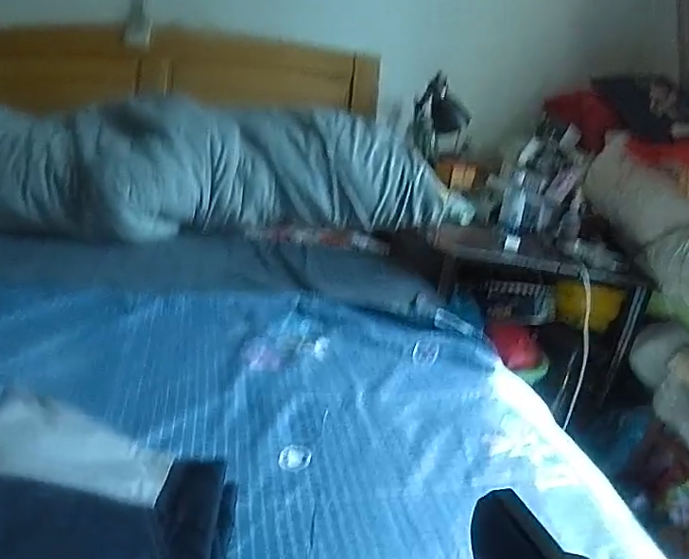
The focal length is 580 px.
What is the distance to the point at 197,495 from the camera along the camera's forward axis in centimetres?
49.2

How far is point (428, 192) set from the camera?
57.59 inches

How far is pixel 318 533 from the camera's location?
0.52 metres

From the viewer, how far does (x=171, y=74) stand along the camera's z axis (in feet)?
5.41

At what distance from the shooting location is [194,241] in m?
1.33

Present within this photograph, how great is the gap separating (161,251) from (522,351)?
3.149 ft

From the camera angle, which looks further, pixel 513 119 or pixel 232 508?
pixel 513 119

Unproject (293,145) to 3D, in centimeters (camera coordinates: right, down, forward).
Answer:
(-11.8, -32.9, 140.5)

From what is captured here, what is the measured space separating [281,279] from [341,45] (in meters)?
0.98

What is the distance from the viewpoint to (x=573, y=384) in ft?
5.37

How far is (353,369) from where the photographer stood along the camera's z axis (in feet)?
2.83

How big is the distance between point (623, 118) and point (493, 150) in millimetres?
489

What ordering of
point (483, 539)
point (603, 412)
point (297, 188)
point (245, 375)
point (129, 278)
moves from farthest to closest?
point (603, 412) > point (297, 188) > point (129, 278) > point (245, 375) > point (483, 539)

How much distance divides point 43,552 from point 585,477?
0.63 meters

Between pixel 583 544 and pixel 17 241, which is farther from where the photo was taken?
pixel 17 241

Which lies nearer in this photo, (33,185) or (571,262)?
(33,185)

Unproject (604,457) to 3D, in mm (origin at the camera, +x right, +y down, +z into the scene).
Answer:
(841, 529, 1651)

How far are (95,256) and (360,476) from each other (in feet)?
2.59

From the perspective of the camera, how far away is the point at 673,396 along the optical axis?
1377 mm

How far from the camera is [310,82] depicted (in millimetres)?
1778

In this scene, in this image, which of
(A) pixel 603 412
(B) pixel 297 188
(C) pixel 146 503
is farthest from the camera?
(A) pixel 603 412

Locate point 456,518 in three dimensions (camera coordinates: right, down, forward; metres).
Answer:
(0.126, 0.248, 0.576)

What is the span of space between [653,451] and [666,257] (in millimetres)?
562
